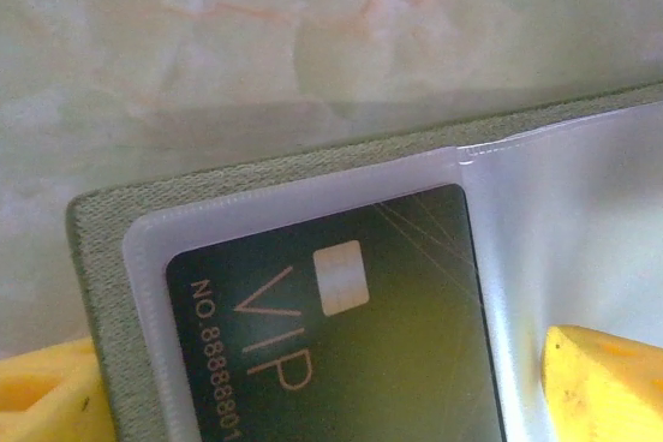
Give me the range from the camera to the card holder seen at (580, 242). In mm, please. Number only.
Answer: 103
Give me the range from the camera to the dark card. In mm, please. Number only.
Answer: 77
Move the jaws to point at the card holder seen at (580, 242): how far each way in mm? Number only. Count right and up as positive.
Answer: +49, +9
Relative to my fingertips, how far to the side is the dark card in mm? Number only. Use signs: + is right.
Answer: -4
